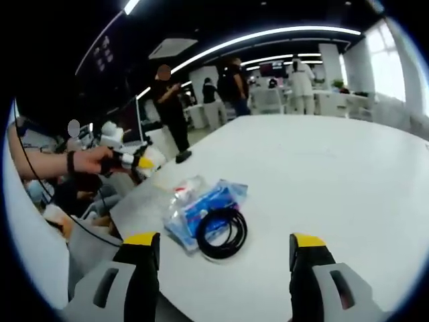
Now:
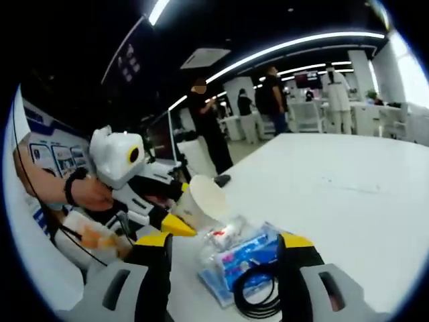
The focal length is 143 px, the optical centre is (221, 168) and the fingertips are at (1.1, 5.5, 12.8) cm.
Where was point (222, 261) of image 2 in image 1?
[185, 213]
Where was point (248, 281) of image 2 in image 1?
[208, 226]
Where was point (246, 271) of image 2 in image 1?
[204, 216]
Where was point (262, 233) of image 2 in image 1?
[217, 186]
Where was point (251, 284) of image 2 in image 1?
[211, 229]
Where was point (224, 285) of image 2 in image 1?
[188, 233]
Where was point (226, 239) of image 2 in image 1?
[187, 193]
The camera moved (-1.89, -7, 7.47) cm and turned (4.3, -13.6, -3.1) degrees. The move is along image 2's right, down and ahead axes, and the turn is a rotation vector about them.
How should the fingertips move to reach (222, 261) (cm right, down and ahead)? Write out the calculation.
Same point in image 1: (185, 213)
Lens distortion: too large to triangulate
Estimated depth ≈ 25.1 cm
Right of the camera ≈ 0.3 cm
Down from the camera ≈ 19.5 cm
From the fingertips = (right, down, depth) − fingertips = (0.3, 19.5, 25.1) − (1.1, 5.5, 12.8) = (-0.8, 14.0, 12.3) cm
Between the fingers? no
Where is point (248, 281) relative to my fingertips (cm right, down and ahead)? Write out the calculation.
Same point in image 1: (208, 226)
Lens distortion: too large to triangulate
Estimated depth ≈ 20.7 cm
Right of the camera ≈ 5.2 cm
Down from the camera ≈ 21.8 cm
From the fingertips = (right, down, depth) − fingertips = (5.2, 21.8, 20.7) − (1.1, 5.5, 12.8) = (4.1, 16.3, 7.9) cm
Between the fingers? no
